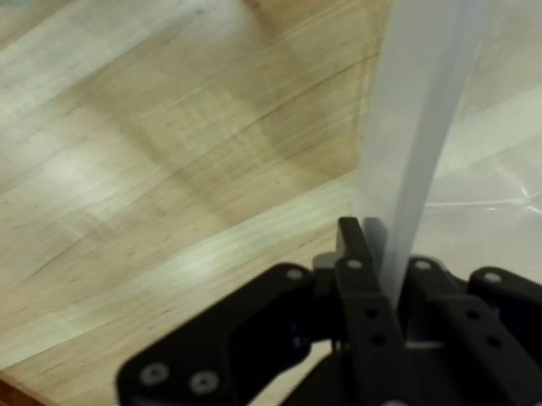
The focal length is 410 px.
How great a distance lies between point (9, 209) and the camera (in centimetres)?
23.3

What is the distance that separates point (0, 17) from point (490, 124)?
230 mm

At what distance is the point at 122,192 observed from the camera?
227 millimetres

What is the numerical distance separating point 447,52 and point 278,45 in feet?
0.34

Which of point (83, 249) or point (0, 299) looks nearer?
point (83, 249)

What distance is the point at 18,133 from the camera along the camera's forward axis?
8.18 inches

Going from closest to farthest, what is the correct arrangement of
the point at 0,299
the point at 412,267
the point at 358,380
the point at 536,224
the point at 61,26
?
the point at 358,380, the point at 412,267, the point at 61,26, the point at 536,224, the point at 0,299

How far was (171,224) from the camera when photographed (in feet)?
0.79

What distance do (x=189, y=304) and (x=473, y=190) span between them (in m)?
0.19

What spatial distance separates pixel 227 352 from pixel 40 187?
0.592 feet

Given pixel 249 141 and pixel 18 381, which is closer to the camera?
pixel 249 141

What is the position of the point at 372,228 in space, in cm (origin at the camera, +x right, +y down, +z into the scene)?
(3.7, 0.9, 14.8)

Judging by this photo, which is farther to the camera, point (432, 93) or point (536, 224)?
point (536, 224)

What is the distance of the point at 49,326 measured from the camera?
0.29 metres

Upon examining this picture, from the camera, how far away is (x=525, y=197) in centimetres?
23.3

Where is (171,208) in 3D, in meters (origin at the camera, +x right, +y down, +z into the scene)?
(-0.055, 0.003, 0.233)

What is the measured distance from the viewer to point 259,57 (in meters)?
0.19

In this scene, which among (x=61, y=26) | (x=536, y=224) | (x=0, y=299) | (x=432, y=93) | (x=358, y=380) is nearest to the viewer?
(x=358, y=380)

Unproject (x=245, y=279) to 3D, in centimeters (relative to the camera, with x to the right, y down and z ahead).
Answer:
(-1.6, 4.9, 26.4)

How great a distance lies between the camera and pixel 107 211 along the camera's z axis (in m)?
0.23

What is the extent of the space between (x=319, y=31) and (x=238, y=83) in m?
0.04

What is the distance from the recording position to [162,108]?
20.1 cm
